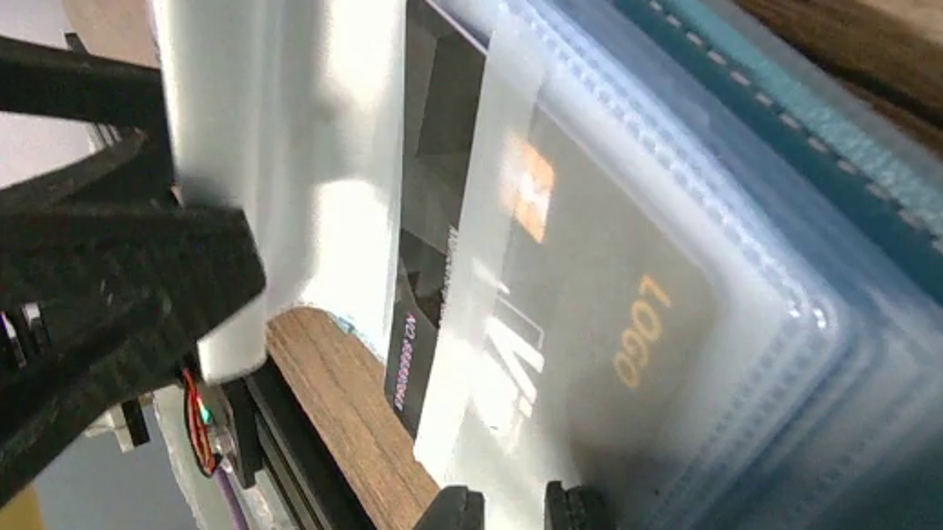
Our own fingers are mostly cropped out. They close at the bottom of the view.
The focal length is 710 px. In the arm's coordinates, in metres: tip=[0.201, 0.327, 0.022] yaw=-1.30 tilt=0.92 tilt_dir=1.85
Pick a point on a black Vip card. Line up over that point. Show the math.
Black Vip card: at (443, 57)
Spot straight below the gripper: (547, 511)
Error right in the picture ≈ -0.017 m
Error up in the picture ≈ 0.059 m
Picture right, in the arm's axes = (cos(yaw), sin(yaw)) = (cos(-1.30), sin(-1.30)) = (0.267, -0.964)
Picture up, in the arm's axes = (-sin(yaw), cos(yaw)) = (0.964, 0.267)
Move = error right * picture right + error up * picture up = -0.017 * (0.267, -0.964) + 0.059 * (0.964, 0.267) = (0.052, 0.032) m
New position = tip + move = (0.201, 0.327) + (0.052, 0.032) = (0.253, 0.359) m
Length of the move = sqrt(0.052^2 + 0.032^2) = 0.061 m
Already lined up (within 0.02 m)? 0.061 >= 0.02, so no
